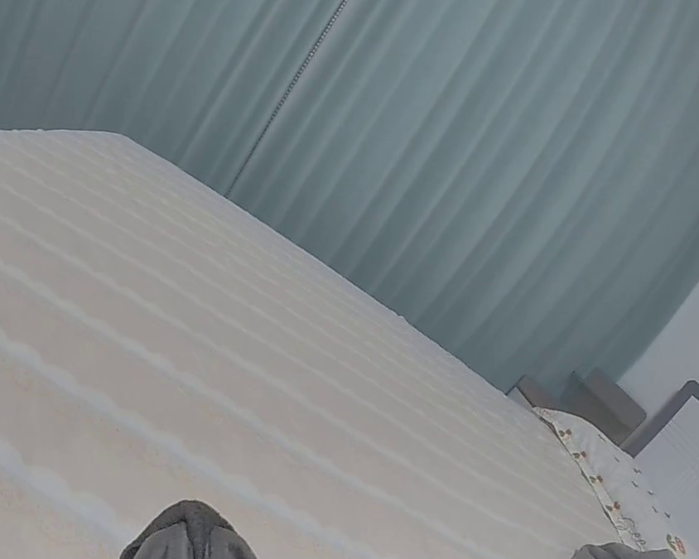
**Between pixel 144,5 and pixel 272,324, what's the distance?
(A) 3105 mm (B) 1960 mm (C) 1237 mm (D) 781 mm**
C

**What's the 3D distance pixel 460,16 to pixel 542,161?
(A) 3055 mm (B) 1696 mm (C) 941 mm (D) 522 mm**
D

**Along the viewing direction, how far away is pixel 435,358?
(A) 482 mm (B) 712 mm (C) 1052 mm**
C

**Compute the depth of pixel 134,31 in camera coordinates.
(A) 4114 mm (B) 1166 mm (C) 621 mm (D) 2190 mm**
B

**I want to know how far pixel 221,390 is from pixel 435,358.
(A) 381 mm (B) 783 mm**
B

